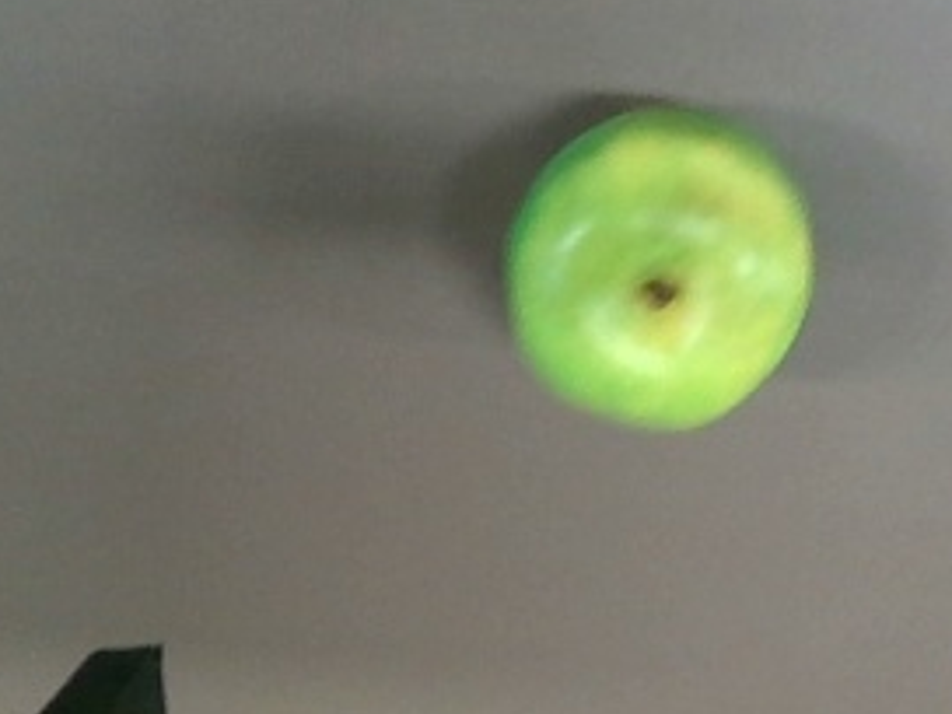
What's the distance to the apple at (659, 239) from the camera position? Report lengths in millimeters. The apple at (659, 239) sits about 329 millimeters away.
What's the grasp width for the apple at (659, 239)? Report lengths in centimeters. Approximately 7.7 centimeters.
